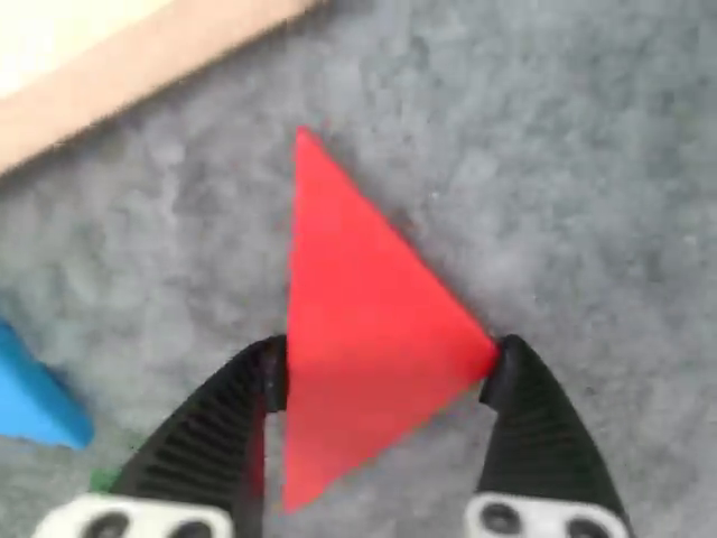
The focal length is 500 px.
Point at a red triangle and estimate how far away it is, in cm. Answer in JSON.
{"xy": [384, 348], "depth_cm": 10.4}
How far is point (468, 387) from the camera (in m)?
0.11
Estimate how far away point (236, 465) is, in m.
0.09
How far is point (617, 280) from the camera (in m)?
0.10
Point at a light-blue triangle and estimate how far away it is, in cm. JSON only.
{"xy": [38, 411], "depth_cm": 10.6}
